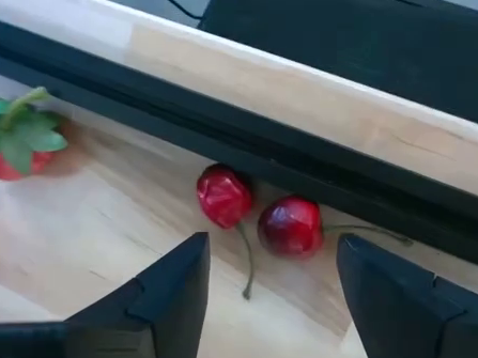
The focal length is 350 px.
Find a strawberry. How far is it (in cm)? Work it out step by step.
Pixel: (8, 141)
Edge pixels: (5, 100), (14, 180)
Span in pixels = √((14 - 5)² + (180 - 100)²) = 81 px
Physical span ≈ 3.1 cm
Depth = focal length × physical span / span in pixels = 350 × 3.1 / 81 = 13.4 cm
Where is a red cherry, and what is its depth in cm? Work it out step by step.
Pixel: (290, 224)
Edge pixels: (258, 227), (321, 227)
Span in pixels = 321 - 258 = 63 px
Physical span ≈ 2.2 cm
Depth = focal length × physical span / span in pixels = 350 × 2.2 / 63 = 12.2 cm
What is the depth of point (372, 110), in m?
0.12
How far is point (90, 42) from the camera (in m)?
0.14
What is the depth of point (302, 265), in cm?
14.1
